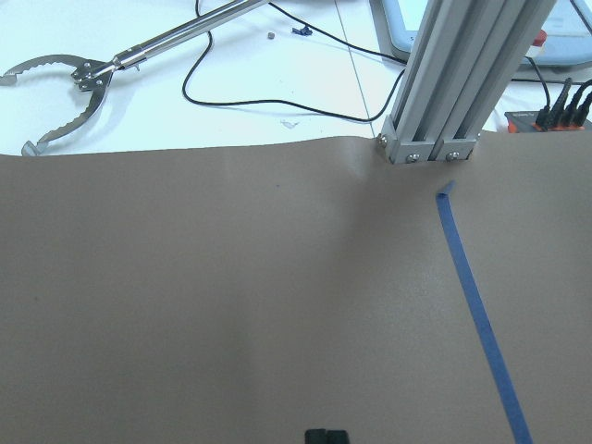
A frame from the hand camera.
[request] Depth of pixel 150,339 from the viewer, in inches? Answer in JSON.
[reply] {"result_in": 10}
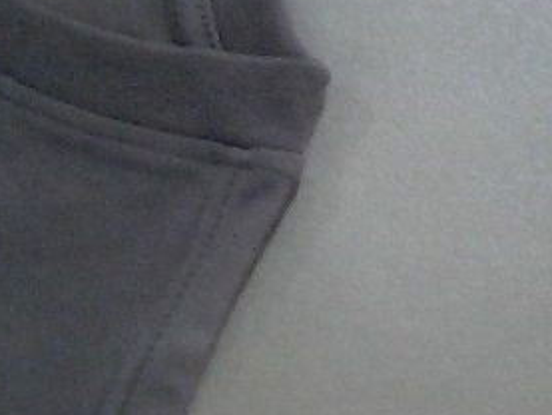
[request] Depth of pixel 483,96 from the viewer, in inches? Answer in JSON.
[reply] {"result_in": 7}
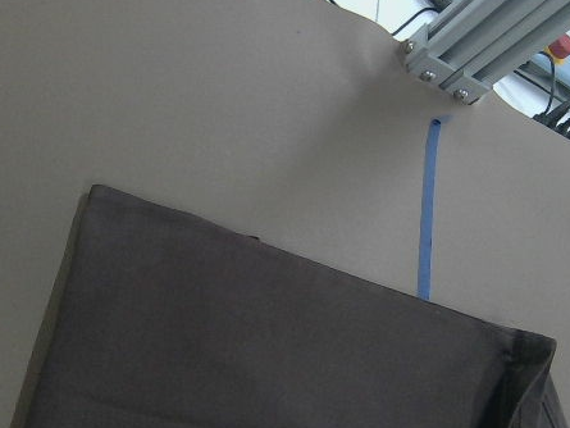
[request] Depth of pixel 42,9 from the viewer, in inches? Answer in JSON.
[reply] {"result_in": 13}
